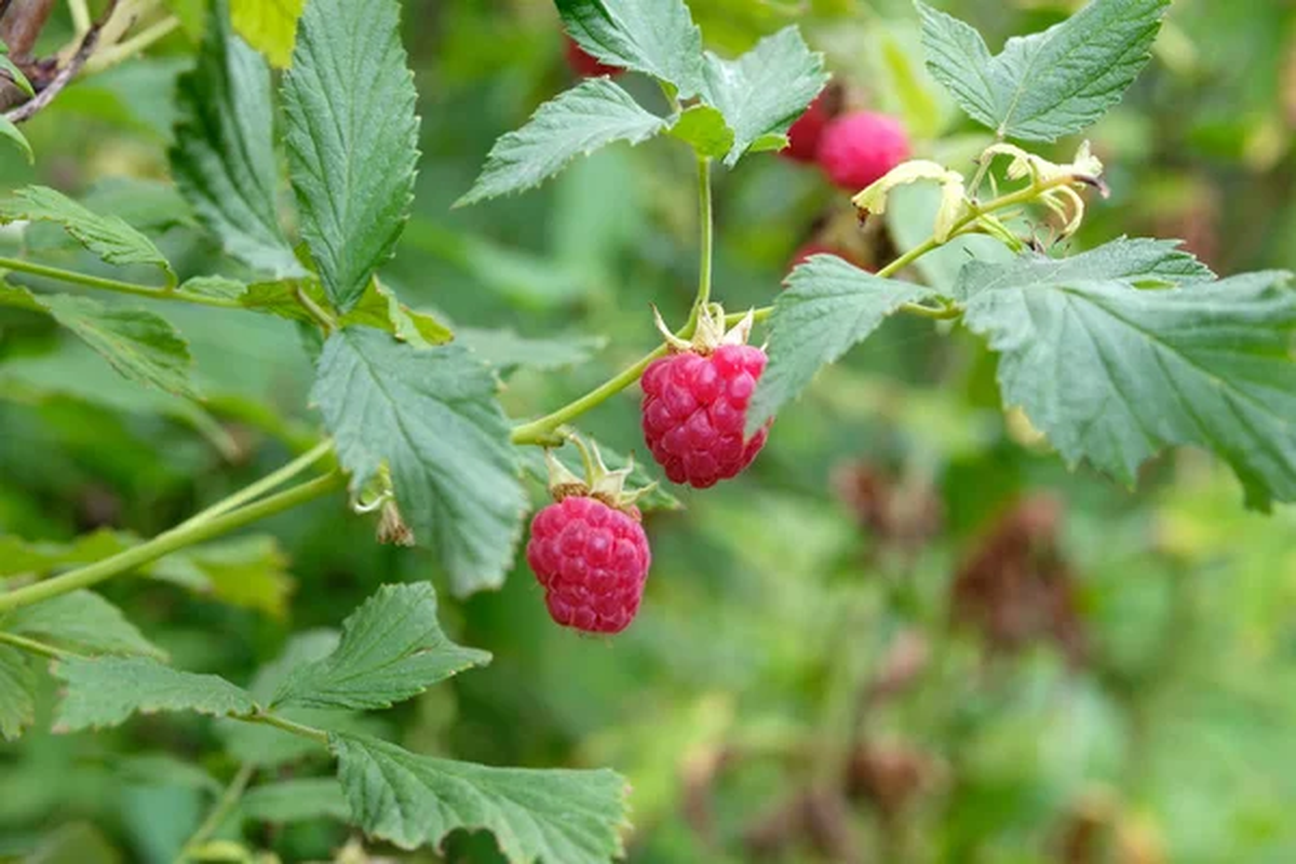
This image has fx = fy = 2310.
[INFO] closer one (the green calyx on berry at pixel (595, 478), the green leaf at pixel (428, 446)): The green leaf.
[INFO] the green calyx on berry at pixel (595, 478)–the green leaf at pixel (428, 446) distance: 6.2 centimetres.
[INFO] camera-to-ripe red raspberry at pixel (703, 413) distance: 33.5 centimetres.
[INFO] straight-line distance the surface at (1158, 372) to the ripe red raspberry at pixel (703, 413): 6.8 centimetres.
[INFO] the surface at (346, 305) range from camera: 32.5 centimetres.
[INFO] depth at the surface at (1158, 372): 30.1 centimetres.
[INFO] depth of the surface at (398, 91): 32.8 centimetres.
